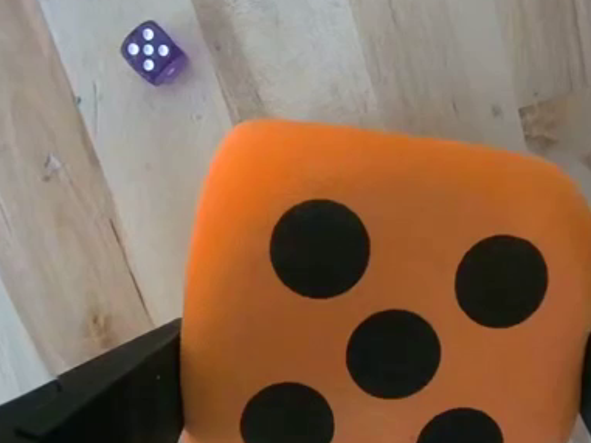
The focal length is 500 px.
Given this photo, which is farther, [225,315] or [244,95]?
[244,95]

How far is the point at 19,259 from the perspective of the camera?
0.167 meters

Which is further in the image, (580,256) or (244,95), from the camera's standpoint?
(244,95)

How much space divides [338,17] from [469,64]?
0.140 ft

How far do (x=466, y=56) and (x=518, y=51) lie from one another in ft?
0.055

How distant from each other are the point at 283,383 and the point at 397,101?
0.326 ft

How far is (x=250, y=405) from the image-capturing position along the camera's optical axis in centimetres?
9.2

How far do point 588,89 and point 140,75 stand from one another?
0.137m

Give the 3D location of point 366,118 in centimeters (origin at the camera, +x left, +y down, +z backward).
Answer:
(-2.3, -3.2, -15.8)

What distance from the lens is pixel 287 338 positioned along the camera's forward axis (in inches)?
3.56

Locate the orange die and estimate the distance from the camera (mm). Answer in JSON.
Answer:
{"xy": [390, 358], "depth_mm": 90}

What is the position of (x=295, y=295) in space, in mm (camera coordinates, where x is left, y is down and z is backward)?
(0, 13, -89)

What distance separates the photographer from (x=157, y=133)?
16.0 centimetres

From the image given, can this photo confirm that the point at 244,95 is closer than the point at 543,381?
No

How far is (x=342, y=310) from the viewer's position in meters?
0.090

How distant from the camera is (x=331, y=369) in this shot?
0.091 m

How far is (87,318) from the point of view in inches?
6.66

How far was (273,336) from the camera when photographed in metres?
0.090
